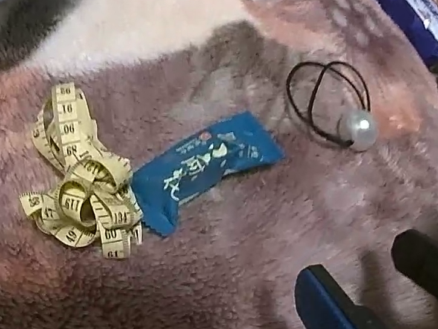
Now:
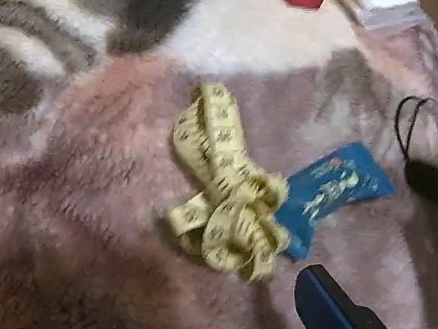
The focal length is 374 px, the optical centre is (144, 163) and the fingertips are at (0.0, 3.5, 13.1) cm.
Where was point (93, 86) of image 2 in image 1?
out of view
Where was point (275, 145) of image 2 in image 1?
[143, 129]
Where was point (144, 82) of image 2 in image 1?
[10, 94]
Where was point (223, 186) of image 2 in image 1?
[68, 173]
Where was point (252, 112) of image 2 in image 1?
[120, 102]
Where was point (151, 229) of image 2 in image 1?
[21, 218]
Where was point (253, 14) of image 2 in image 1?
[127, 12]
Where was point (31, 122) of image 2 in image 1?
out of view
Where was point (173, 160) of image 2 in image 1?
[39, 157]
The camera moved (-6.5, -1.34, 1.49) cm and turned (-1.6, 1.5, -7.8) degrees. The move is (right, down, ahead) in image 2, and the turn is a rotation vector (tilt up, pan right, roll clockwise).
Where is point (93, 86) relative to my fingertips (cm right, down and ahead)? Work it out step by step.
Match in image 1: out of view, so can't triangulate
Depth by eye ≈ 15.0 cm
Right of the camera = (x - centre x) · depth / focal length = (93 - 144) · 15.0 / 374 = -2.0 cm
Down from the camera = (y - centre y) · depth / focal length = (86 - 163) · 15.0 / 374 = -3.1 cm
Offset = (right, down, depth) - fingertips = (-2.0, -3.1, 15.0) - (0.0, 3.5, 13.1) = (-2.0, -6.6, 1.9) cm
Would closing now pinch that exact spot? no
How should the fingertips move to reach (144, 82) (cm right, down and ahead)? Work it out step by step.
Match in image 1: (10, 94)
Lens distortion: small
Corrected for the turn = (10, 94) rotated by (1.6, -1.5, 7.8) degrees = (10, 64)
Parallax in x = 10 - 144 = -134 px
Pixels from centre = 10 - 144 = -134 px
Depth = (focal length · move right - pixels from centre · move ahead) / parallax = (374 · (-6.5) - (-134) · 1.49) / (-134) = (-2431 - (-199.66)) / (-134) = -2231.34 / (-134) = 16.7 cm
Right of the camera = (x - centre x) · depth / focal length = (144 - 144) · 16.7 / 374 = 0.0 cm
Down from the camera = (y - centre y) · depth / focal length = (82 - 163) · 16.7 / 374 = -3.6 cm
Offset = (right, down, depth) - fingertips = (0.0, -3.6, 16.7) - (0.0, 3.5, 13.1) = (0.0, -7.1, 3.6) cm
Would closing now pinch that exact spot? no
